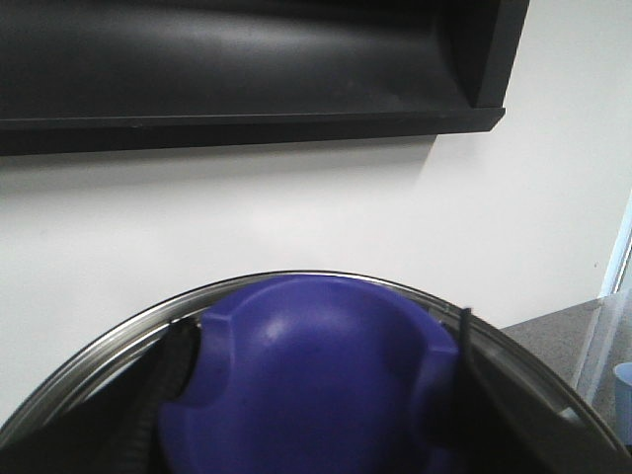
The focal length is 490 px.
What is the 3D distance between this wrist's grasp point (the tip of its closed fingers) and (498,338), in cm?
8.0

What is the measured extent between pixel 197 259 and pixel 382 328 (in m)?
0.327

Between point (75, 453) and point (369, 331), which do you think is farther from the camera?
point (369, 331)

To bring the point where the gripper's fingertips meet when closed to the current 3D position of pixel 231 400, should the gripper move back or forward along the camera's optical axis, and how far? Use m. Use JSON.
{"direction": "back", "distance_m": 0.019}

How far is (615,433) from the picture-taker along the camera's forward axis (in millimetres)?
473

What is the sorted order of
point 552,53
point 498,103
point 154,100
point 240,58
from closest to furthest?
point 154,100 < point 240,58 < point 498,103 < point 552,53

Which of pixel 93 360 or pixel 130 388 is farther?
pixel 93 360

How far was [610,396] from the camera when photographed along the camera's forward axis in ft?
1.914

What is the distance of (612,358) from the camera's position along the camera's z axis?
648mm

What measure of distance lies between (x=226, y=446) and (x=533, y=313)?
2.292ft

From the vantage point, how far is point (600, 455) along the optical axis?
0.066 meters

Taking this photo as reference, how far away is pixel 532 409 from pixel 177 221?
0.351 meters

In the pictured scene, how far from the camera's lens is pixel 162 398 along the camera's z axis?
0.286 ft

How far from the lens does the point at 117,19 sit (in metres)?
0.307

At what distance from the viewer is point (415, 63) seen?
0.418 meters

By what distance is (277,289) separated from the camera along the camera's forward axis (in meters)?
0.110

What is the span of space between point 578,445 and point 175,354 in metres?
0.068

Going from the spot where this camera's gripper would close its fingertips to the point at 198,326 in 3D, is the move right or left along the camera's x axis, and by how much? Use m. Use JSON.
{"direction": "left", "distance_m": 0.025}

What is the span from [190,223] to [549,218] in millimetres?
466

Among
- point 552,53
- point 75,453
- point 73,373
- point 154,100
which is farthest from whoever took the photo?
point 552,53

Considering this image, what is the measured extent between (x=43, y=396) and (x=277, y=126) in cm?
24.1

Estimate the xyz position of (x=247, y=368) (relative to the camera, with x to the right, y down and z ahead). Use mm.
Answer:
(-14, 31, 101)

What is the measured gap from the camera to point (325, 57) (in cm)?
37.7

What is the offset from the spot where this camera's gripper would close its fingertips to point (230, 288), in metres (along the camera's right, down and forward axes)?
(-0.029, -0.009, 0.050)

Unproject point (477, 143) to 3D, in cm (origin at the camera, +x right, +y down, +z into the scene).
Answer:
(17.2, -7.9, 52.4)

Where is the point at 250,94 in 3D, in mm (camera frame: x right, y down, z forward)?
(-46, -86, 341)

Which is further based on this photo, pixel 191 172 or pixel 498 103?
pixel 498 103
